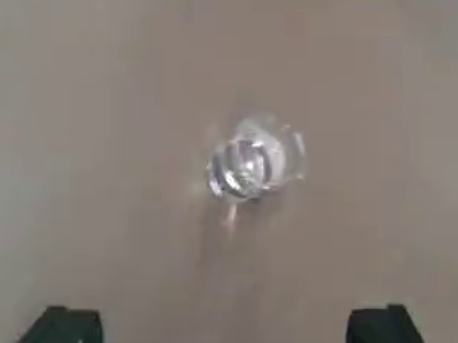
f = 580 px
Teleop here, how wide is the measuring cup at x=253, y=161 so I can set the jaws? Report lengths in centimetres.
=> 5
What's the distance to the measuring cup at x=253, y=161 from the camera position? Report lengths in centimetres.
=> 42
